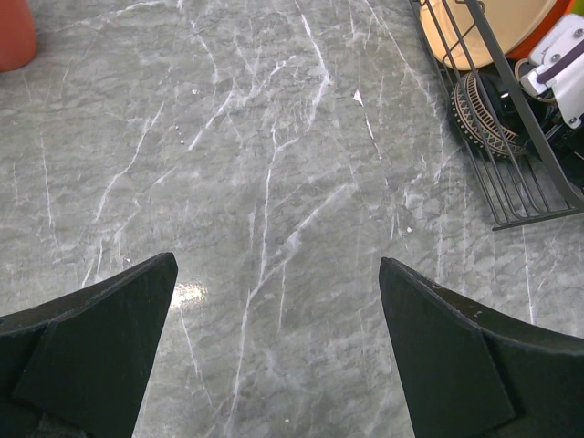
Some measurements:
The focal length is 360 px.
1. What's the z-distance of the table at (274, 137) from the camera, in m? A rough figure will do.
0.36 metres
2. Tell me which of the point at (437, 326) and the point at (452, 61) is more distant from the lens.
the point at (452, 61)
3. Tell me the distance from the viewpoint to the point at (185, 46). Use m. A rough figure will do.
0.37 metres
